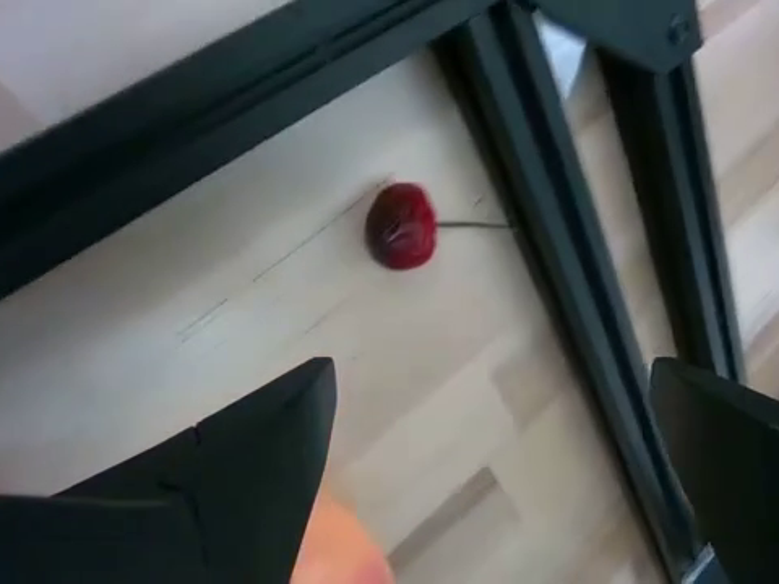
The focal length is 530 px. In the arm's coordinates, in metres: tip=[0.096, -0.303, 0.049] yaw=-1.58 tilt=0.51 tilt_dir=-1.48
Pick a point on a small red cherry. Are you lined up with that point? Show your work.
Small red cherry: pixel (401, 216)
Going straight down, the gripper lands at: (399, 300)
Error right in the picture ≈ -0.005 m
Error up in the picture ≈ 0.028 m
Picture right, in the arm's axes = (cos(yaw), sin(yaw)) = (cos(-1.58), sin(-1.58)) = (-0.009, -1.000)
Picture up, in the arm's axes = (-sin(yaw), cos(yaw)) = (1.000, -0.009)
Move = error right × picture right + error up × picture up = -0.005 × (-0.009, -1.000) + 0.028 × (1.000, -0.009) = (0.028, 0.005) m
Goal = tip + move = (0.096, -0.303) + (0.028, 0.005) = (0.124, -0.298) m
Length of the move = √(0.028² + 0.005²) = 0.028 m
Lined up (within 0.02 m)? 0.028 ≥ 0.02, so no
